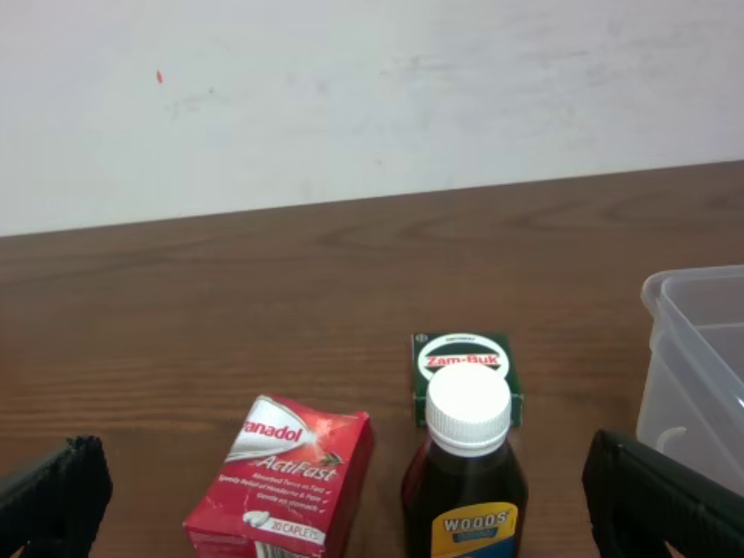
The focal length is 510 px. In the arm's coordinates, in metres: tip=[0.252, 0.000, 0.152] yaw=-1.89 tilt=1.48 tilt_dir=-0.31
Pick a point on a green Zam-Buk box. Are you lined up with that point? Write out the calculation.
Green Zam-Buk box: pixel (442, 349)
Spot straight below the gripper: below the image
Offset right in the image ≈ 0.058 m
Offset up in the image ≈ 0.194 m
Image right, in the arm's axes = (cos(yaw), sin(yaw)) = (cos(-1.89), sin(-1.89)) = (-0.314, -0.949)
Image up, in the arm's axes = (-sin(yaw), cos(yaw)) = (0.949, -0.314)
Move = offset right × image right + offset up × image up = 0.058 × (-0.314, -0.949) + 0.194 × (0.949, -0.314) = (0.166, -0.116) m
Target = tip + move = (0.252, 0.000) + (0.166, -0.116) = (0.418, -0.116) m
Distance to move = √(0.166² + (-0.116)²) = 0.203 m
Lined up (within 0.02 m)? 0.203 ≥ 0.02, so no
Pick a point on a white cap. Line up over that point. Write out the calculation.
White cap: pixel (470, 388)
Spot straight below the gripper: below the image
Offset right in the image ≈ 0.044 m
Offset up in the image ≈ 0.073 m
Image right, in the arm's axes = (cos(yaw), sin(yaw)) = (cos(-1.89), sin(-1.89)) = (-0.314, -0.949)
Image up, in the arm's axes = (-sin(yaw), cos(yaw)) = (0.949, -0.314)
Move = offset right × image right + offset up × image up = 0.044 × (-0.314, -0.949) + 0.073 × (0.949, -0.314) = (0.055, -0.065) m
Target = tip + move = (0.252, 0.000) + (0.055, -0.065) = (0.307, -0.065) m
Distance to move = √(0.055² + (-0.065)²) = 0.085 m
Lined up already (within 0.02 m)? 0.085 ≥ 0.02, so no
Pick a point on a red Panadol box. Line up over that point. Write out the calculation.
Red Panadol box: pixel (273, 512)
Spot straight below the gripper: below the image
Offset right in the image ≈ -0.040 m
Offset up in the image ≈ 0.079 m
Image right, in the arm's axes = (cos(yaw), sin(yaw)) = (cos(-1.89), sin(-1.89)) = (-0.314, -0.949)
Image up, in the arm's axes = (-sin(yaw), cos(yaw)) = (0.949, -0.314)
Move = offset right × image right + offset up × image up = -0.040 × (-0.314, -0.949) + 0.079 × (0.949, -0.314) = (0.088, 0.013) m
Target = tip + move = (0.252, 0.000) + (0.088, 0.013) = (0.340, 0.013) m
Distance to move = √(0.088² + 0.013²) = 0.089 m
Lined up already (within 0.02 m)? 0.089 ≥ 0.02, so no
